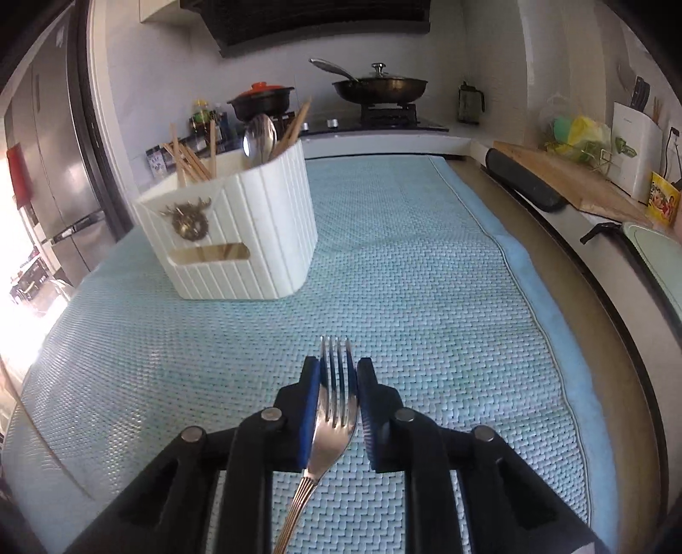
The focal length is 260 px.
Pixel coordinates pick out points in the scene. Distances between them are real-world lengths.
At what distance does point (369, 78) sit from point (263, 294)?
71.4 cm

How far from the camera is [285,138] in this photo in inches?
9.53

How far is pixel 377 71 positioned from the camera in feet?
2.06

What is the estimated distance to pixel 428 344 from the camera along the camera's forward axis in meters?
0.19

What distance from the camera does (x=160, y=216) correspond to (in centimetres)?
18.3

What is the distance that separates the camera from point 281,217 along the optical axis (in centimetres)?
19.7

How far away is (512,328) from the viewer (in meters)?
0.19

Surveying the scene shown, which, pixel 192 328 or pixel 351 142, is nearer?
pixel 192 328

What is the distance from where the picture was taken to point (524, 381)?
14.9cm

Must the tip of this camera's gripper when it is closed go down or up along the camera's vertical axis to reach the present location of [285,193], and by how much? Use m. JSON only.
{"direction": "up", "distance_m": 0.117}

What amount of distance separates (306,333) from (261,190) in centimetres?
11.7

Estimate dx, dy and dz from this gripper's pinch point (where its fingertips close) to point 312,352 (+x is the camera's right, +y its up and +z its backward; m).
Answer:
(-0.020, -0.007, -0.066)

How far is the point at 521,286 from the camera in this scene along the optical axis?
0.22 meters

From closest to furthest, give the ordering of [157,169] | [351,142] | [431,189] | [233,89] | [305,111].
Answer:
[305,111], [431,189], [351,142], [157,169], [233,89]

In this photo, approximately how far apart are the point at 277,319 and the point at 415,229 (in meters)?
0.20

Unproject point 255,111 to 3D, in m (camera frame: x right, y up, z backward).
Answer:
(-0.276, 0.625, -0.698)

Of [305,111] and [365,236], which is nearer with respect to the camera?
[305,111]

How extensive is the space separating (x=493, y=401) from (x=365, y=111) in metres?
0.85

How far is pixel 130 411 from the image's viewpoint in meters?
0.16

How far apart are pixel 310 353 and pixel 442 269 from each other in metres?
0.15

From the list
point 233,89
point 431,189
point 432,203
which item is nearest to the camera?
point 432,203

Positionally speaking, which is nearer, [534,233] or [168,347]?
[168,347]

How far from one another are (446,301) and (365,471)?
15.5 centimetres

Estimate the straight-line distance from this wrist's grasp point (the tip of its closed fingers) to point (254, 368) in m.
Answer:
0.09

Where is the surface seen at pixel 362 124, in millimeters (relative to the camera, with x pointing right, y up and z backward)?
(79, 532, -688)

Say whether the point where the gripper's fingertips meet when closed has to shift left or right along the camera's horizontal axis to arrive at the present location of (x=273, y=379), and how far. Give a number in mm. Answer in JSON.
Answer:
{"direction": "left", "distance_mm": 48}

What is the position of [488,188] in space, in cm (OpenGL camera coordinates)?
(28.8, 20.4, -40.9)
